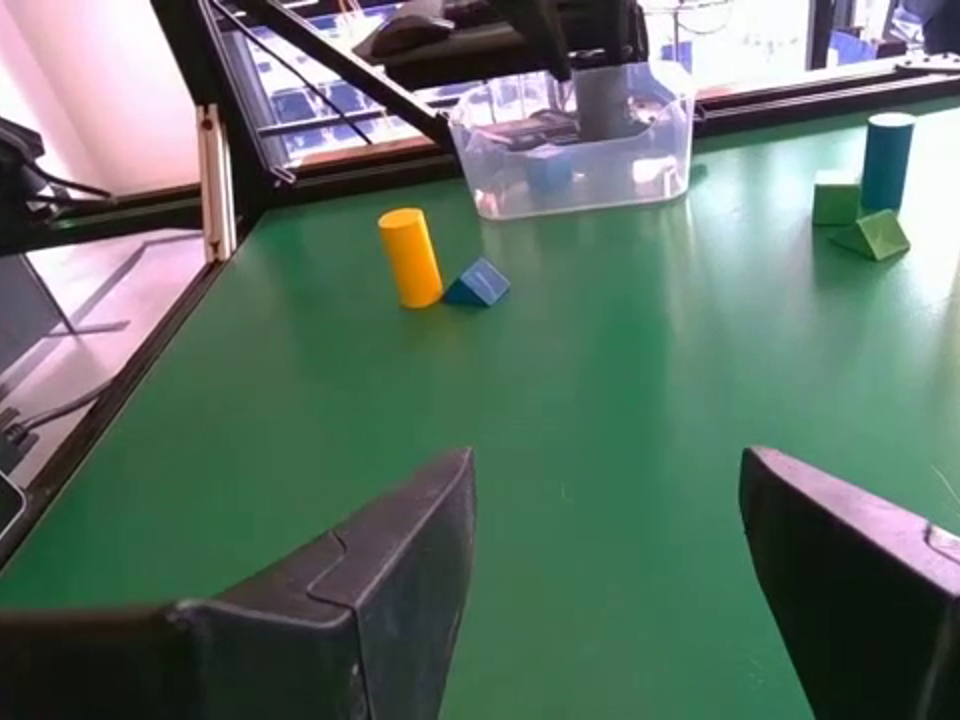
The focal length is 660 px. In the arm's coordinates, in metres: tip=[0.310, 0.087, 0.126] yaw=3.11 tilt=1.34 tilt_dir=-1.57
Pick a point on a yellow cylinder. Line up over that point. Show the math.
Yellow cylinder: pixel (403, 227)
Going straight down, the gripper lands: below the picture
Gap right in the picture ≈ -0.122 m
Gap up in the picture ≈ 0.316 m
Picture right, in the arm's axes = (cos(yaw), sin(yaw)) = (cos(3.11), sin(3.11)) = (-1.000, 0.032)
Picture up, in the arm's axes = (-sin(yaw), cos(yaw)) = (-0.032, -1.000)
Move = gap right × picture right + gap up × picture up = -0.122 × (-1.000, 0.032) + 0.316 × (-0.032, -1.000) = (0.112, -0.320) m
Goal = tip + move = (0.310, 0.087) + (0.112, -0.320) = (0.422, -0.233) m
Distance to move = √(0.112² + (-0.320)²) = 0.339 m
Lined up already (within 0.02 m)? 0.339 ≥ 0.02, so no
